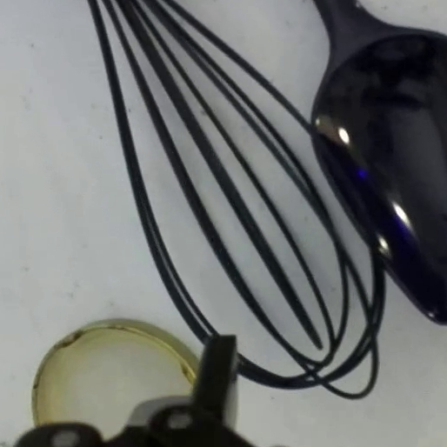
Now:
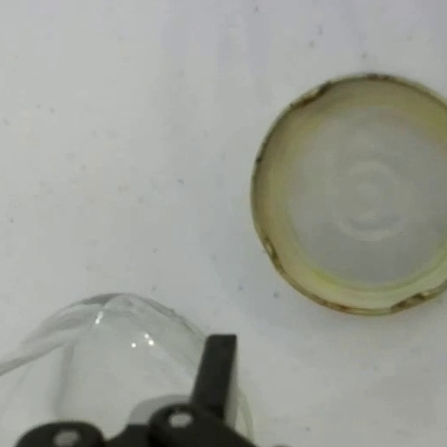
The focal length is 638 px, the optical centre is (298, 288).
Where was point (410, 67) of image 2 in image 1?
[145, 313]
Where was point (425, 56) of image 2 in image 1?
[155, 305]
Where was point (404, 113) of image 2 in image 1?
[145, 347]
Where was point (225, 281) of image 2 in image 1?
out of view
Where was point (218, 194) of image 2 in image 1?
[11, 404]
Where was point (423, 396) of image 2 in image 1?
out of view
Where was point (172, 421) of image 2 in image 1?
on the gripper
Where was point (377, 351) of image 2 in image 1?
out of view
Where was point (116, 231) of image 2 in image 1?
out of view
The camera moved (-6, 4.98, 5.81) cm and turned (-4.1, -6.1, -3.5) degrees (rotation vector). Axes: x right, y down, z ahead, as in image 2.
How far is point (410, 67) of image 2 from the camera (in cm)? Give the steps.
Same point in image 1: (145, 313)
Lens distortion: small
Without the rotation = (145, 313) rotated by (4.1, 6.1, 3.5) degrees = (215, 260)
Disparity in x = 215 - 410 = -195 px
Pixels from centre = 215 - 298 = -83 px
Depth = (focal length * move right - pixels from centre * move ahead) / disparity = (638 * (-6) - (-83) * 5.81) / (-195) = (-3828 - (-482.23)) / (-195) = -3345.77 / (-195) = 17.2 cm
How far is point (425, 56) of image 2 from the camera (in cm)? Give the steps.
Same point in image 1: (155, 305)
Lens distortion: small
Without the rotation = (155, 305) rotated by (4.1, 6.1, 3.5) degrees = (225, 253)
Disparity in x = 225 - 425 = -200 px
Pixels from centre = 225 - 298 = -73 px
Depth = (focal length * move right - pixels from centre * move ahead) / disparity = (638 * (-6) - (-73) * 5.81) / (-200) = (-3828 - (-424.13)) / (-200) = -3403.87 / (-200) = 17.0 cm
